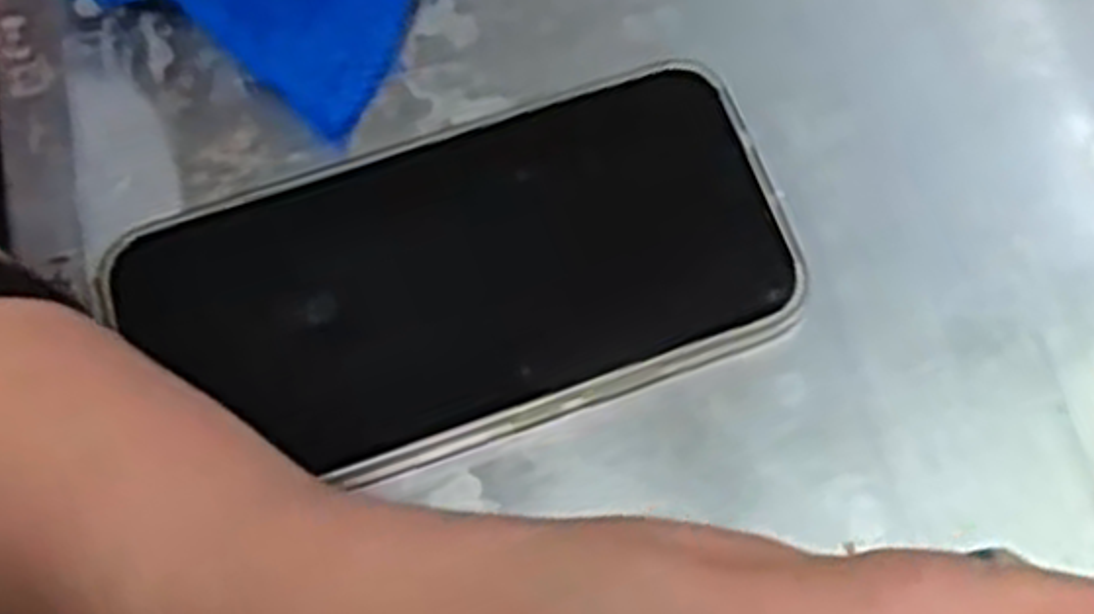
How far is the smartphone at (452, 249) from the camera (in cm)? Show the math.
Edges: (125, 339), (748, 142)
Actual span across the view: about 15.5 cm
Apparent span = sqrt((748 - 125)^2 + (339 - 142)^2) = 653 px
Focal length: about 1460 px
Depth = focal length * actual span / apparent span = 1460 * 15.5 / 653 = 34.7 cm
